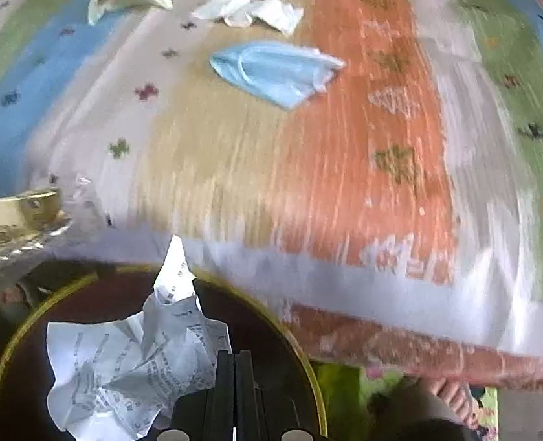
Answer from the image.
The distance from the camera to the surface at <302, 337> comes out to 298 millimetres.
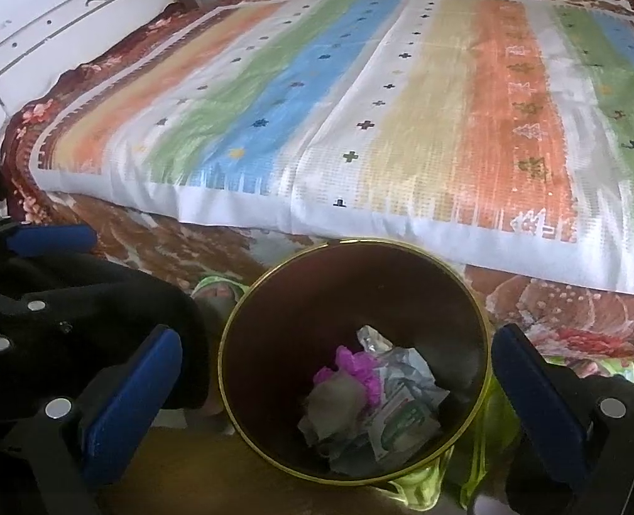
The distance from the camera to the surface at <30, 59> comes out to 835 millimetres.
